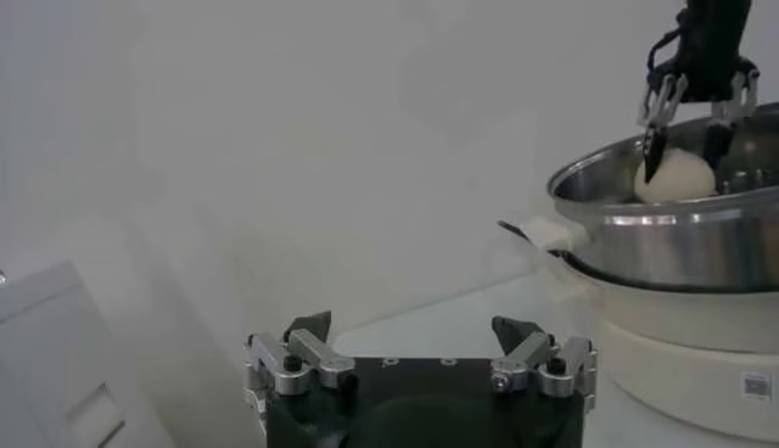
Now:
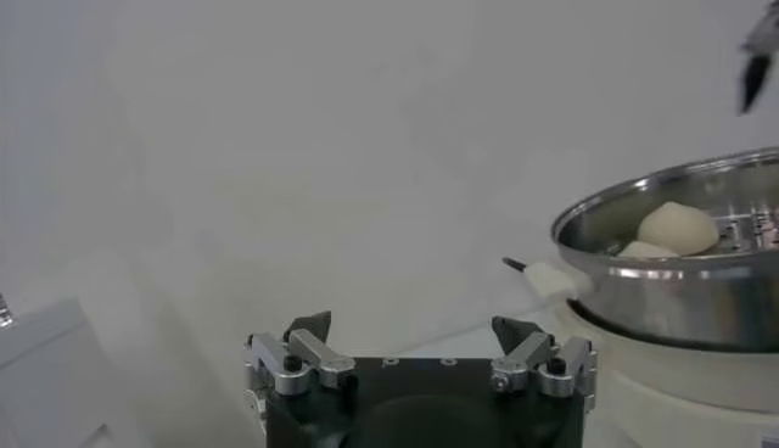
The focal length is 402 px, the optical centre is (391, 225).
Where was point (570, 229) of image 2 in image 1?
[566, 185]
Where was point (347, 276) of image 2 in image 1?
[343, 240]
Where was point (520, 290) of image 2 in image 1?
[513, 253]
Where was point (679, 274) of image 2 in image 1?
[673, 219]
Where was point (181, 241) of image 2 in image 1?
[175, 204]
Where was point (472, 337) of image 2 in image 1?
[467, 300]
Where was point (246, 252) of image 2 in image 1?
[241, 216]
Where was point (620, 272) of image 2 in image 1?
[615, 220]
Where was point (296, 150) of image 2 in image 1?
[290, 111]
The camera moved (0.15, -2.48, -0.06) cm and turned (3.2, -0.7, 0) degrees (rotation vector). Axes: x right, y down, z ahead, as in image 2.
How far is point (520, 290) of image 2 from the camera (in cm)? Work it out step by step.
Same point in image 1: (513, 253)
Lens distortion: small
Without the rotation = (513, 253) rotated by (-3.2, 0.7, 0) degrees = (519, 276)
Parallax in y = 276 - 290 = -14 px
Pixels from centre = 276 - 225 = 51 px
Depth = (focal length * move down - pixels from centre * move ahead) / parallax = (402 * (-2.48) - 51 * (-0.06)) / (-14) = (-996.96 - (-3.06)) / (-14) = -993.9 / (-14) = 71.0 cm
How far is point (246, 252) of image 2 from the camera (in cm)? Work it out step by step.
Same point in image 1: (241, 216)
Lens distortion: small
Without the rotation = (241, 216) rotated by (-3.2, 0.7, 0) degrees = (247, 238)
Parallax in y = 238 - 252 = -14 px
Pixels from centre = 238 - 225 = 13 px
Depth = (focal length * move down - pixels from centre * move ahead) / parallax = (402 * (-2.48) - 13 * (-0.06)) / (-14) = (-996.96 - (-0.78)) / (-14) = -996.18 / (-14) = 71.2 cm
